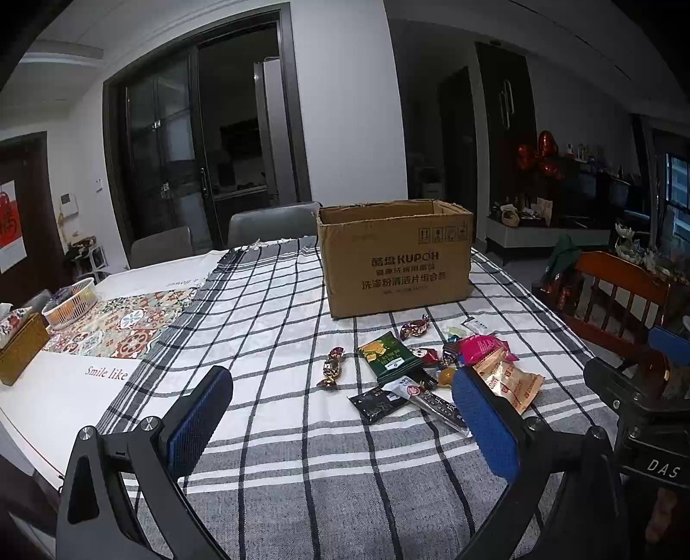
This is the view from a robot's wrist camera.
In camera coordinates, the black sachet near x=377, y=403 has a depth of 10.1in.
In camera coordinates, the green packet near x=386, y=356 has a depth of 11.5in.
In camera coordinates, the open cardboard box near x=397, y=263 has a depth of 14.8in.
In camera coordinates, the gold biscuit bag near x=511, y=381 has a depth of 8.7in.
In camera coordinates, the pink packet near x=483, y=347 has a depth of 10.9in.
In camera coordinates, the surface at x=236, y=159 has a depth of 107.4in.
